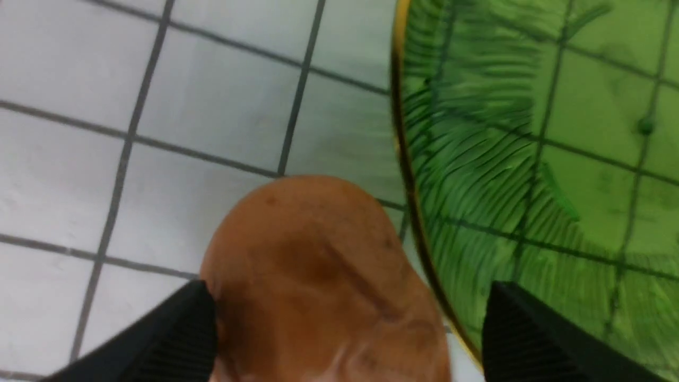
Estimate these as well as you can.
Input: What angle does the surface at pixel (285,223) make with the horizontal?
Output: about 39 degrees
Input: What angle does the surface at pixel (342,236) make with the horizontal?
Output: about 26 degrees
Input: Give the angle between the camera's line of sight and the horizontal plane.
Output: about 76 degrees
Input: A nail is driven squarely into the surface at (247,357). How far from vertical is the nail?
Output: about 46 degrees
